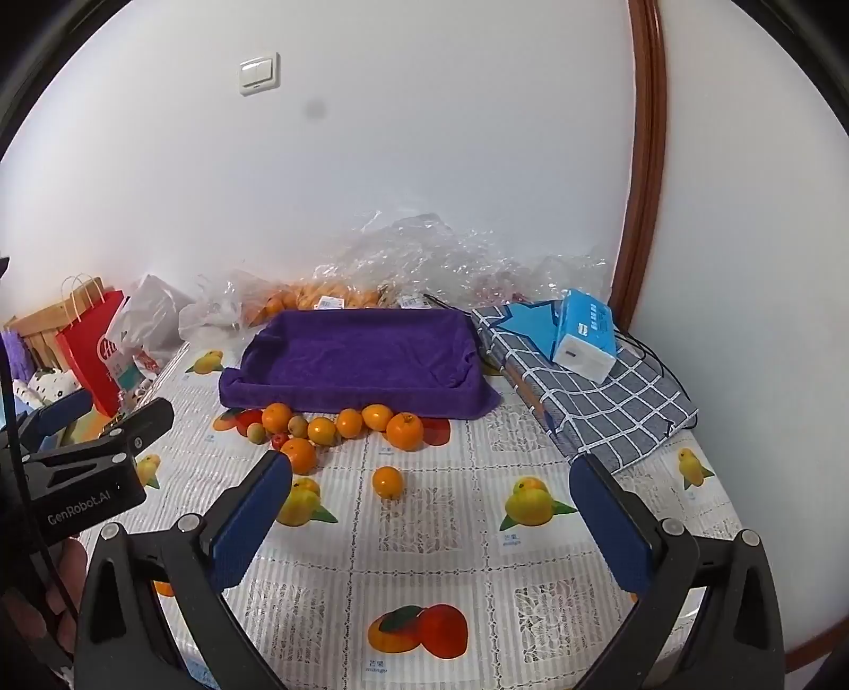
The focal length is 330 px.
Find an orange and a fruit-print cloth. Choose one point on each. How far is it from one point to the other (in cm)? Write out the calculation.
Orange: pixel (405, 432), depth ~ 35.2 cm
Fruit-print cloth: pixel (540, 602), depth ~ 21.8 cm
Offset across the image ~ 18.4 cm
Depth offset = 35.2 - 21.8 = 13.4 cm
Total distance = sqrt(offset across the image**2 + depth offset**2) = sqrt(18.4**2 + 13.4**2) = 22.8 cm
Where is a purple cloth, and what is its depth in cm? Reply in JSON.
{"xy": [325, 360], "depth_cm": 49.1}
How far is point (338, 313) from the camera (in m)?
0.554
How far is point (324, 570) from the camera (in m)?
0.243
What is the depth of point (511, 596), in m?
0.225
